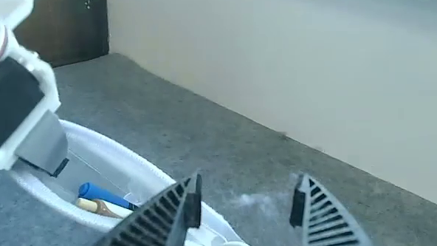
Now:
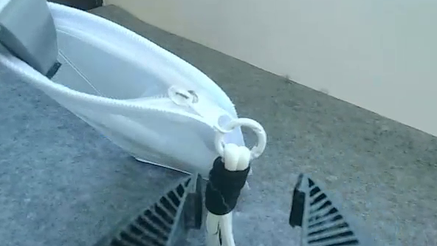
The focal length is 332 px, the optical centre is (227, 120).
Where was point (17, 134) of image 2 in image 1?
[19, 197]
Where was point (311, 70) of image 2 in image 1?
[306, 128]
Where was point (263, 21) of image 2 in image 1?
[260, 80]
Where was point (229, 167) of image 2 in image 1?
out of view
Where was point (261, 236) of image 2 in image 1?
out of view
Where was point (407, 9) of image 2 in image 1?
[396, 80]
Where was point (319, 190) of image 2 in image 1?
on the gripper
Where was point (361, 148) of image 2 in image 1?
[353, 212]
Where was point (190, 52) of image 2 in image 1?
[190, 105]
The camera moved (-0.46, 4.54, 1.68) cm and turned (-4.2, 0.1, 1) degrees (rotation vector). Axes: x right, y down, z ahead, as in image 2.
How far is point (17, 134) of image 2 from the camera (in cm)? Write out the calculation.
Same point in image 1: (19, 197)
Lens distortion: small
Without the rotation = (19, 197) rotated by (4.2, -0.1, -1) degrees = (22, 175)
Parallax in y = 175 - 134 = 41 px
Pixels from centre = 175 - 120 = 55 px
Depth = (focal length × move down - pixels from centre × move ahead) / parallax = (332 × 4.54 - 55 × 1.68) / 41 = (1507.28 - 92.4) / 41 = 1414.88 / 41 = 34.5 cm
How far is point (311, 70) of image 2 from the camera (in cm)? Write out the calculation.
Same point in image 1: (306, 128)
Lens distortion: small
Without the rotation = (306, 128) rotated by (4.2, -0.1, -1) degrees = (305, 102)
Parallax in y = 102 - 70 = 32 px
Pixels from centre = 102 - 120 = -18 px
Depth = (focal length × move down - pixels from centre × move ahead) / parallax = (332 × 4.54 - (-18) × 1.68) / 32 = (1507.28 - (-30.24)) / 32 = 1537.52 / 32 = 48.0 cm
